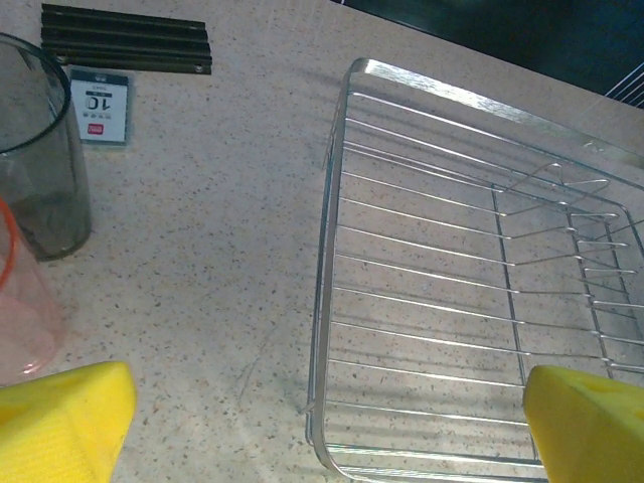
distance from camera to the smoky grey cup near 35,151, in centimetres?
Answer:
18.6 centimetres
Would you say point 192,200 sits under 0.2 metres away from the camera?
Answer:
no
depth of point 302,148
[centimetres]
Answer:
41.4 centimetres
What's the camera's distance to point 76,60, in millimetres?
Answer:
365 millimetres
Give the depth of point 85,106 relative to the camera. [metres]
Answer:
0.343 metres
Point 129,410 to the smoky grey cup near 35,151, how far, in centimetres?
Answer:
15.4 centimetres
